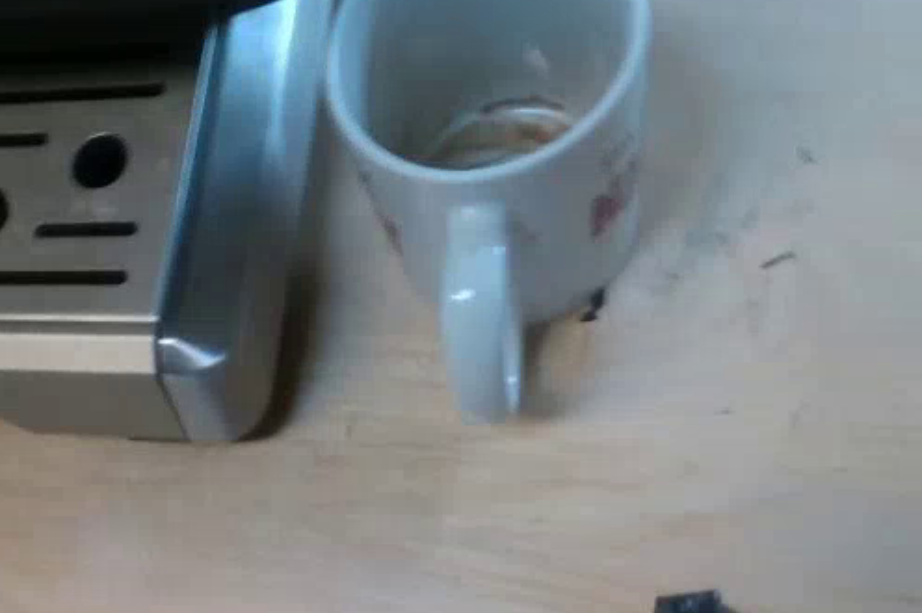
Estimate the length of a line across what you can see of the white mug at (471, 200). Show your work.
True span ≈ 7.8 cm
Opposite edges: (372, 200), (634, 200)
Span in pixels = 634 − 372 = 262 px
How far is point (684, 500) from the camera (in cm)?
33.8
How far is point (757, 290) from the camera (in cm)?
35.2
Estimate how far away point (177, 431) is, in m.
0.361
